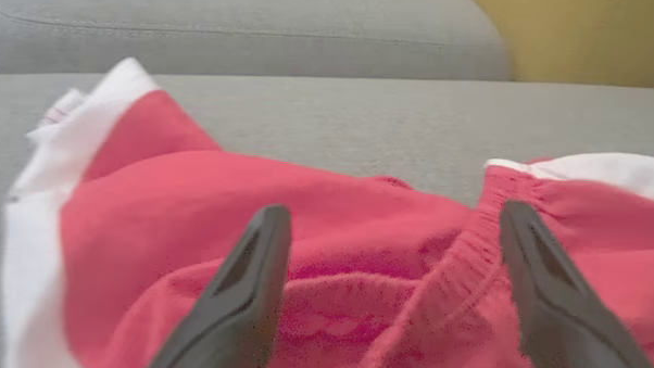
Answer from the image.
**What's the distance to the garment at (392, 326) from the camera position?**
Roughly 14.9 cm.

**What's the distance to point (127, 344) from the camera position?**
Roughly 15.9 cm.

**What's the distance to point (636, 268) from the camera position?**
Roughly 17.4 cm.

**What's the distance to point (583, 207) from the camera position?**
Roughly 18.7 cm.

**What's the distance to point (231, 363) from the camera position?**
Roughly 7.6 cm.

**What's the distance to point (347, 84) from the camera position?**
Roughly 36.8 cm.

